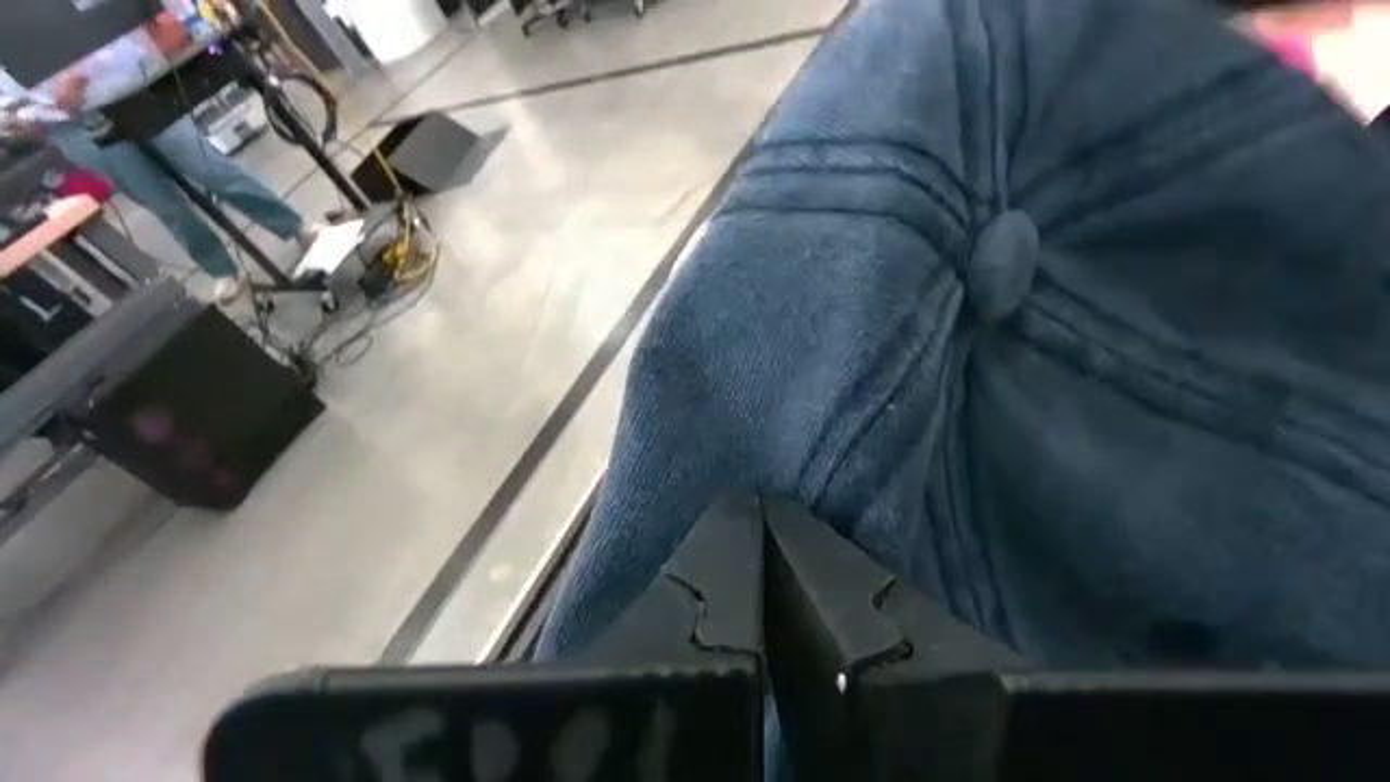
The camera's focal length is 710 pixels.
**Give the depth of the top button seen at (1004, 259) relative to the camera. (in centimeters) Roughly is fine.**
Approximately 12 centimeters.

